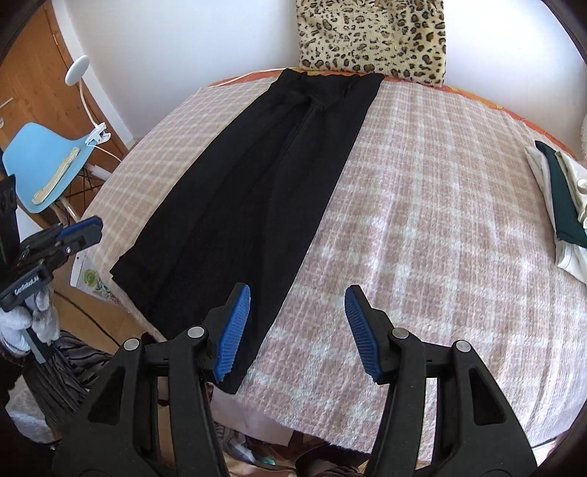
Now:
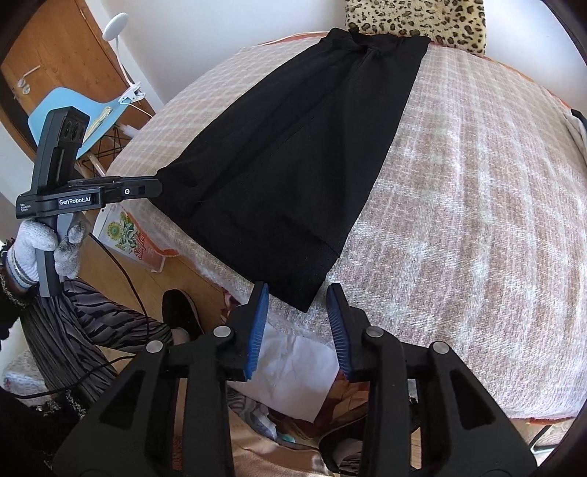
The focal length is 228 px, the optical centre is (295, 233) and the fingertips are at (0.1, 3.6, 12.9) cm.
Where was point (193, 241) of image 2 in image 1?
[156, 329]
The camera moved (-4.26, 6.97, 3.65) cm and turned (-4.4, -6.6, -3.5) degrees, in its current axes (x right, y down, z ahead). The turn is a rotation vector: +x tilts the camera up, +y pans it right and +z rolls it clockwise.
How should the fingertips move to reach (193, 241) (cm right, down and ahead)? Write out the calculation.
Match in image 1: (156, 329)
Lens distortion: too large to triangulate
Estimated depth ≈ 17.9 cm
Right of the camera ≈ -8.6 cm
Down from the camera ≈ 0.7 cm
From the fingertips = (right, down, depth) − fingertips = (-8.6, 0.7, 17.9) − (0.1, 3.6, 12.9) = (-8.7, -2.9, 5.0) cm
Between the fingers? no
